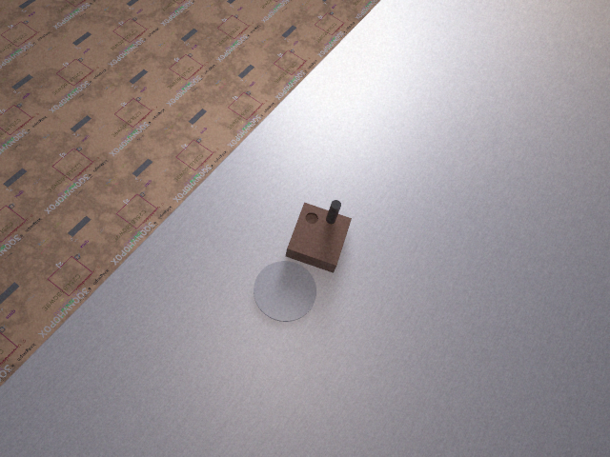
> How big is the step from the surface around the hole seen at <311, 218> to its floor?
about 6 millimetres
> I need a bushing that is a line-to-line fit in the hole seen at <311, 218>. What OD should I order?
about 20 millimetres
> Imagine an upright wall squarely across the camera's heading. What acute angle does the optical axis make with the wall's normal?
about 63 degrees
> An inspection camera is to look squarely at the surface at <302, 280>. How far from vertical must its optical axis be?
about 0 degrees
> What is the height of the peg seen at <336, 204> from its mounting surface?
about 50 millimetres
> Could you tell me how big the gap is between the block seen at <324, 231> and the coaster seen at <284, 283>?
about 6 millimetres
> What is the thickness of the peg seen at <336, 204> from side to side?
about 16 millimetres
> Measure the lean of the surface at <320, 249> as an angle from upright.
about 90 degrees
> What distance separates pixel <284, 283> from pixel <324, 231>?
about 101 millimetres
